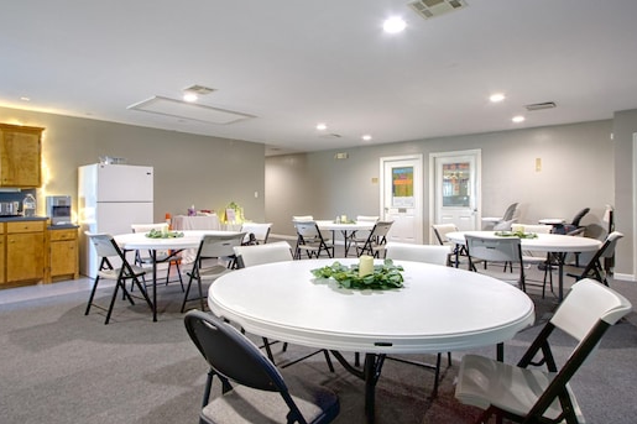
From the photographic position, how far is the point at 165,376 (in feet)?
7.79

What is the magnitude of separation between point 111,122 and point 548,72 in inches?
244

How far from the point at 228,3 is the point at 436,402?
2.77 m

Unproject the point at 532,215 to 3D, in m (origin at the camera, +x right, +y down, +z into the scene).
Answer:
(3.87, 0.05, 6.74)

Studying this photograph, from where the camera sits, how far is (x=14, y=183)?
4713 mm

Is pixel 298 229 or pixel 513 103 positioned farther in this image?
pixel 298 229

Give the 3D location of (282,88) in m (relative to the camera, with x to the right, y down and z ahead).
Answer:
(-0.43, -1.46, 4.16)

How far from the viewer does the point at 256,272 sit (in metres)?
1.99

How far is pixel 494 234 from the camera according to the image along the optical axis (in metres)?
4.14

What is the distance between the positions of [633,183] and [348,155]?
217 inches

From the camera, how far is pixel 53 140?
5.23m

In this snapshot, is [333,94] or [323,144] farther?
[323,144]

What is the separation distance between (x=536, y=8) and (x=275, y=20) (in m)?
1.78

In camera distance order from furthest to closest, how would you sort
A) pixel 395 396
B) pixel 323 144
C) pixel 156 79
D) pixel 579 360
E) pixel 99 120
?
pixel 323 144, pixel 99 120, pixel 156 79, pixel 395 396, pixel 579 360

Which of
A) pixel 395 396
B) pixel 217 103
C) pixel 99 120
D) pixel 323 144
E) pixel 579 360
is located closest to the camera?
pixel 579 360

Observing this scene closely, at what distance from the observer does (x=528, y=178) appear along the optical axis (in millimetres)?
6772

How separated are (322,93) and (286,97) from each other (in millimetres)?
482

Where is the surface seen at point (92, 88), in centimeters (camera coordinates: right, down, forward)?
(-263, -144, 402)

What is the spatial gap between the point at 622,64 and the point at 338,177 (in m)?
6.42

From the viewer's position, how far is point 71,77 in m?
3.63

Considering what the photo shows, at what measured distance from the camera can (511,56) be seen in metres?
3.26

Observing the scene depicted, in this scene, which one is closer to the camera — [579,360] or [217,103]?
[579,360]

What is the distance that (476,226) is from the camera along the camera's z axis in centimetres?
737
